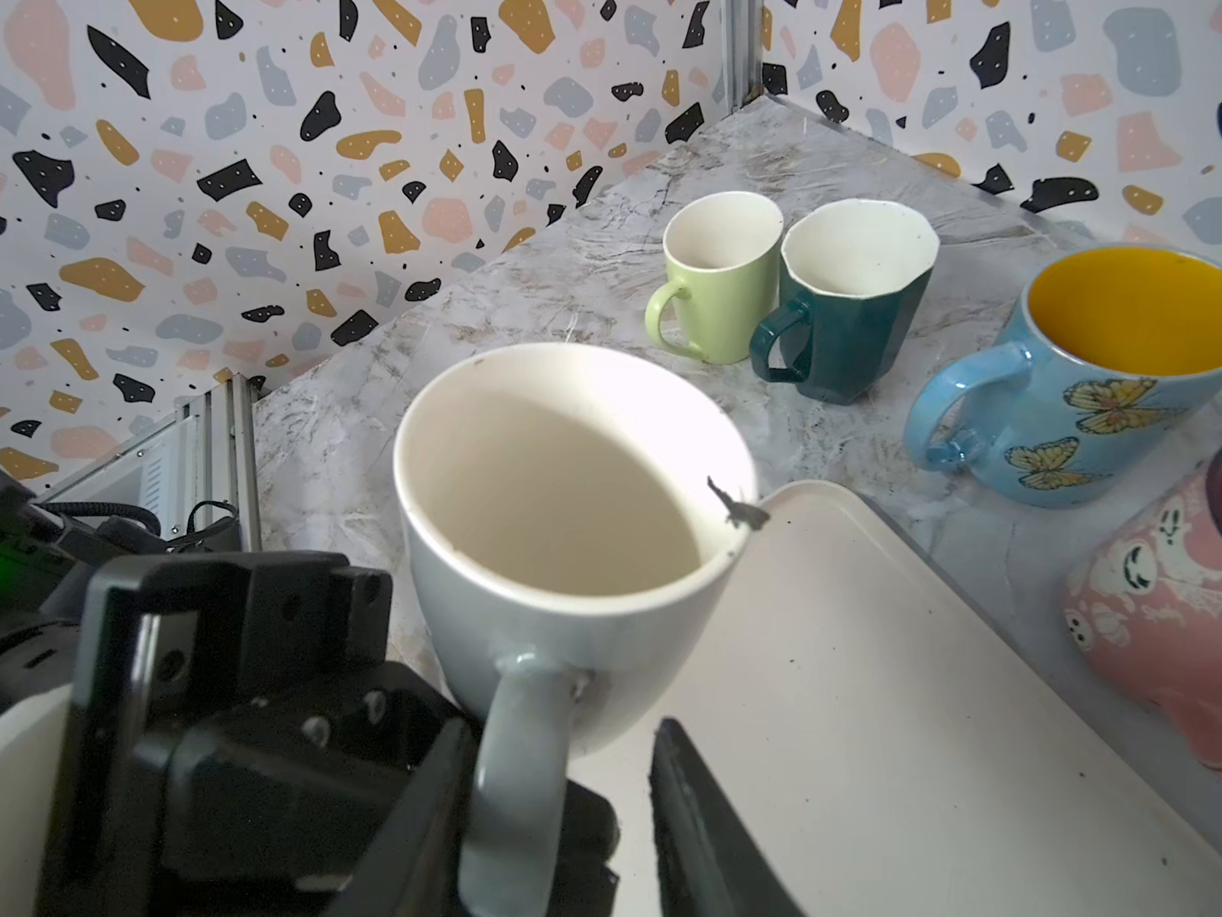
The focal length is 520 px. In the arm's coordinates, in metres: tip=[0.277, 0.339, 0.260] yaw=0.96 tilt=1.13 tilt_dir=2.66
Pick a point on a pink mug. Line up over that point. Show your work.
Pink mug: pixel (1167, 597)
Going straight down, the gripper lands at: (556, 748)
Error right in the picture ≈ 0.215 m
Error up in the picture ≈ 0.064 m
Picture right, in the arm's axes = (cos(yaw), sin(yaw)) = (cos(0.96), sin(0.96)) = (0.574, 0.819)
Picture up, in the arm's axes = (-sin(yaw), cos(yaw)) = (-0.819, 0.574)
Move = error right × picture right + error up × picture up = 0.215 × (0.574, 0.819) + 0.064 × (-0.819, 0.574) = (0.071, 0.213) m
Goal = tip + move = (0.277, 0.339) + (0.071, 0.213) = (0.348, 0.552) m
Distance to move = √(0.071² + 0.213²) = 0.225 m
Lined up before the move (within 0.02 m)? 0.225 ≥ 0.02, so no
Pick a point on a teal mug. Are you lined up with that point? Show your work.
Teal mug: pixel (861, 250)
Going straight down, the gripper lands at: (556, 748)
Error right in the picture ≈ 0.173 m
Error up in the picture ≈ 0.290 m
Picture right, in the arm's axes = (cos(yaw), sin(yaw)) = (cos(0.96), sin(0.96)) = (0.574, 0.819)
Picture up, in the arm's axes = (-sin(yaw), cos(yaw)) = (-0.819, 0.574)
Move = error right × picture right + error up × picture up = 0.173 × (0.574, 0.819) + 0.290 × (-0.819, 0.574) = (-0.138, 0.308) m
Goal = tip + move = (0.277, 0.339) + (-0.138, 0.308) = (0.139, 0.647) m
Distance to move = √((-0.138)² + 0.308²) = 0.338 m
Lined up (within 0.02 m)? 0.338 ≥ 0.02, so no
